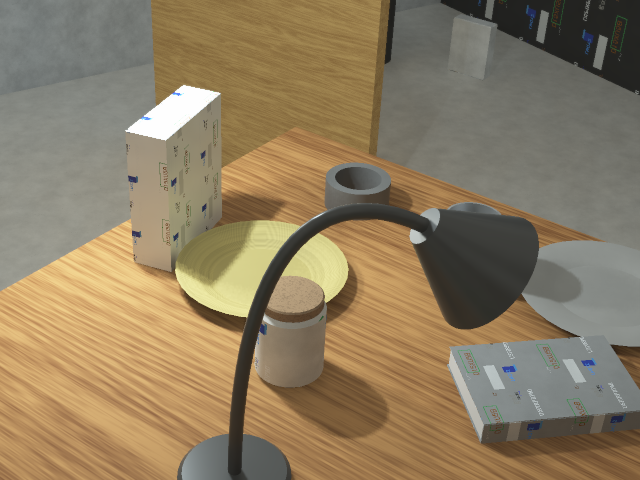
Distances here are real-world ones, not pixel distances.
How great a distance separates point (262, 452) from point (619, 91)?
10.844 ft

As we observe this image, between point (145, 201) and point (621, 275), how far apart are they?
2.326 ft

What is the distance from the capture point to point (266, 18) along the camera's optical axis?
9.682 feet

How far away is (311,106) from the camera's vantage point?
9.815 ft

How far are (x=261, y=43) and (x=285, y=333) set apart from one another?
1954 millimetres

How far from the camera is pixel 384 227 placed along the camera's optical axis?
1572mm

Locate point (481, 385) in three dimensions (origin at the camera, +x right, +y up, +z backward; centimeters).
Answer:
(19.8, -17.8, -121.7)

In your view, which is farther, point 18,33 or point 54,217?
point 18,33

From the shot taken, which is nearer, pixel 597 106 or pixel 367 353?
pixel 367 353

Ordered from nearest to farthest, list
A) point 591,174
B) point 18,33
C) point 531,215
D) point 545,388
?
point 545,388, point 531,215, point 591,174, point 18,33

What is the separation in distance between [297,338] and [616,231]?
2161 millimetres

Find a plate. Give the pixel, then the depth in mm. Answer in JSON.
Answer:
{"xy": [243, 259], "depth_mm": 1470}

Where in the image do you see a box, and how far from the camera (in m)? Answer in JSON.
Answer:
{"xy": [174, 175], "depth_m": 1.374}

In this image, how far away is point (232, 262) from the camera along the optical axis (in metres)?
1.462

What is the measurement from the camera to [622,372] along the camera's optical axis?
1250 mm

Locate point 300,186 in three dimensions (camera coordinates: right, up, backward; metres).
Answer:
(-0.033, 0.090, -1.669)

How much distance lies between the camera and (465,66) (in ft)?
13.428

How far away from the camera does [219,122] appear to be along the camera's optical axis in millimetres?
1477

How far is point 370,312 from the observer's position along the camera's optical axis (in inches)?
54.40
